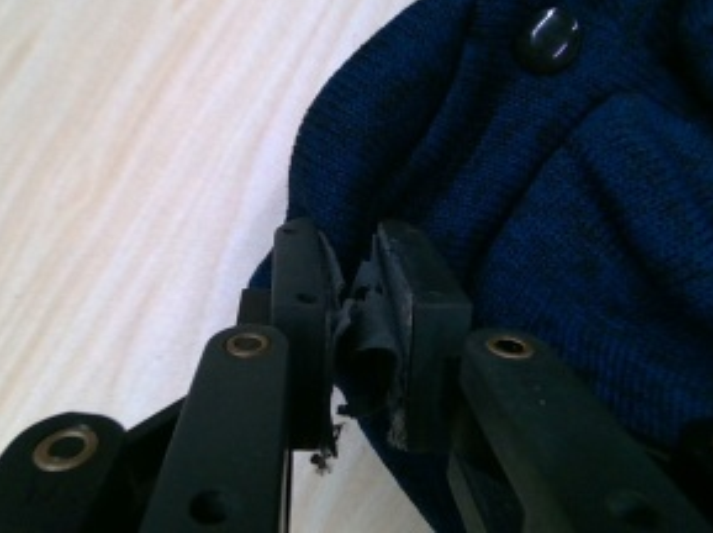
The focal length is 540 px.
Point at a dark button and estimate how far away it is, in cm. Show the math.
Position in the image: (546, 38)
Edges: (531, 67), (569, 15)
Size in pixels = sqrt((569 - 531)**2 + (67 - 15)**2) = 64 px
Physical size ~ 1.3 cm
Depth = focal length * physical size / size in pixels = 540 * 1.3 / 64 = 11.0 cm
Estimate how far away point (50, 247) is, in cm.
18.9
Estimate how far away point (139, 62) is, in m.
0.195
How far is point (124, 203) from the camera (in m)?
0.184
